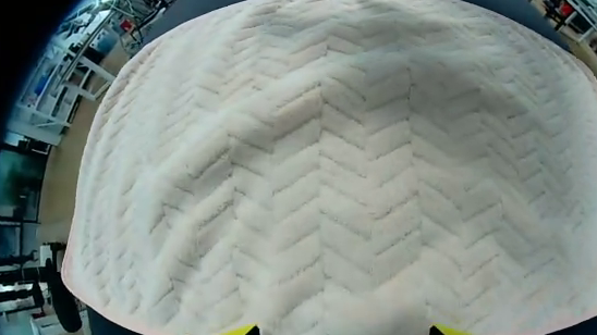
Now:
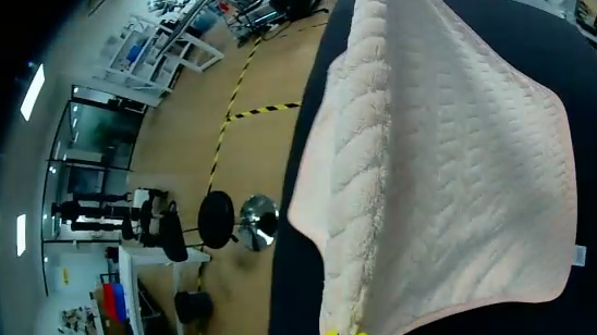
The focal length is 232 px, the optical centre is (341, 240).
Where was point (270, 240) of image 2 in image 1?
hidden
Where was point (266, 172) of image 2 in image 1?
hidden
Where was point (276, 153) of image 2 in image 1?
hidden
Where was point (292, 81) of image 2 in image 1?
hidden
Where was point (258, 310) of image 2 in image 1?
out of view
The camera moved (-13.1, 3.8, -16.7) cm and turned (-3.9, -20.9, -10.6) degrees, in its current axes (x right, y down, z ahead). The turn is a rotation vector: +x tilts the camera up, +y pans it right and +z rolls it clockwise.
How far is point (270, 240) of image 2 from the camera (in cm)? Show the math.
Match in image 1: hidden, so can't triangulate
Estimated depth ≈ 130.5 cm
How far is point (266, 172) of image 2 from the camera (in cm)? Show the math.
Match in image 1: hidden, so can't triangulate
Estimated depth ≈ 133.2 cm
